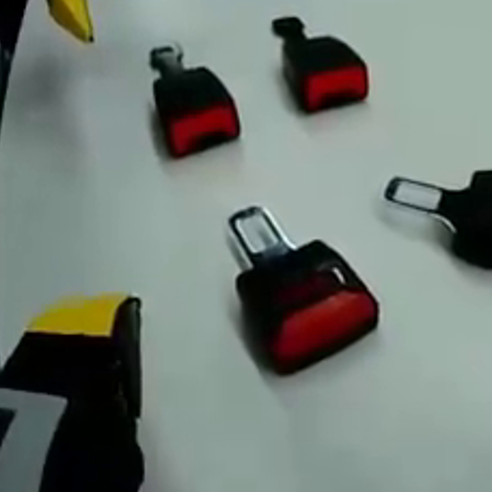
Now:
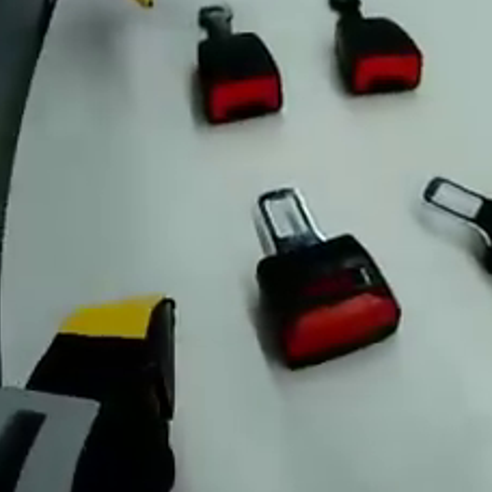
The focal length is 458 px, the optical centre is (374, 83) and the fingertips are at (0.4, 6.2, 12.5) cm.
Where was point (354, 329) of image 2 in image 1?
[337, 327]
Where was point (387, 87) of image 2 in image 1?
[338, 101]
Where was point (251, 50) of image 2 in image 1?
[204, 83]
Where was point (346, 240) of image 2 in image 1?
[316, 246]
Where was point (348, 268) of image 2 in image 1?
[321, 271]
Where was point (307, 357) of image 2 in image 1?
[295, 360]
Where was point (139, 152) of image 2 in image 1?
[109, 192]
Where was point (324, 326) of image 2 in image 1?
[307, 329]
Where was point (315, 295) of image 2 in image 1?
[294, 301]
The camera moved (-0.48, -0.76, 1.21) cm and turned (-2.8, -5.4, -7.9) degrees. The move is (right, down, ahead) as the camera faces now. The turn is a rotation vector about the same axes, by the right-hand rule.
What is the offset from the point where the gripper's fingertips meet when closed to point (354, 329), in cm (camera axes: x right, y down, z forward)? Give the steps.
Same point in image 1: (337, 327)
Lens distortion: large, but it mostly cancels out here
Corrected for the turn = (337, 327) rotated by (2.8, 5.4, 7.9) degrees = (350, 293)
Parallax in y = 293 − 329 = -36 px
Pixels from centre = 293 − 83 = 210 px
Depth = (focal length × move down − pixels from centre × move ahead) / parallax = (458 × (-0.76) − 210 × 1.21) / (-36) = (-348.08 − 254.1) / (-36) = -602.18 / (-36) = 16.7 cm
Right of the camera ≈ -0.8 cm
Down from the camera ≈ 10.0 cm
Offset = (right, down, depth) − fingertips = (-0.8, 10.0, 16.7) − (0.4, 6.2, 12.5) = (-1.2, 3.8, 4.2) cm
Between the fingers? no
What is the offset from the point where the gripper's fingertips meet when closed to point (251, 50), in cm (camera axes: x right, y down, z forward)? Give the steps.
Same point in image 1: (204, 83)
Lens distortion: small
Corrected for the turn = (204, 83) rotated by (2.8, 5.4, 7.9) degrees = (254, 41)
Parallax in y = 41 − 50 = -9 px, too small to triangulate
Depth ≈ 29.6 cm
Right of the camera ≈ -8.2 cm
Down from the camera ≈ -2.1 cm
Offset = (right, down, depth) − fingertips = (-8.2, -2.1, 29.6) − (0.4, 6.2, 12.5) = (-8.6, -8.3, 17.1) cm
Between the fingers? no
